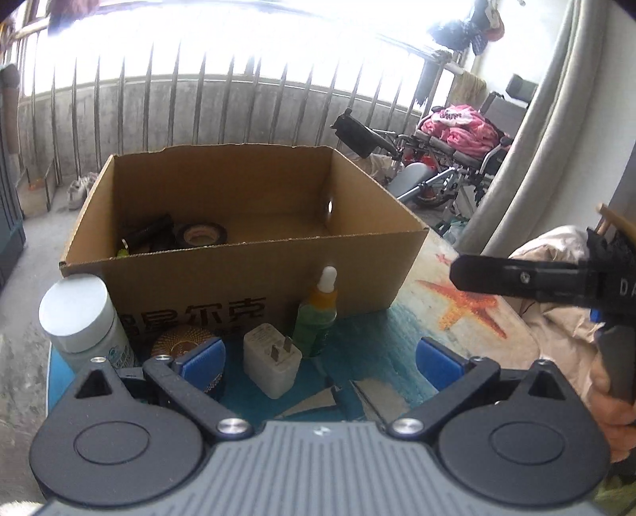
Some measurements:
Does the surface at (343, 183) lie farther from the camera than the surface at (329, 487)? yes
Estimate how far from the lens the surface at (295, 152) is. 385 mm
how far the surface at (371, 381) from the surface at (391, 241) 126 mm
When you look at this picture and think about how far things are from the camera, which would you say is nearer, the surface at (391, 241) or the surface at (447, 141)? the surface at (391, 241)
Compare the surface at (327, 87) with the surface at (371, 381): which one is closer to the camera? the surface at (371, 381)
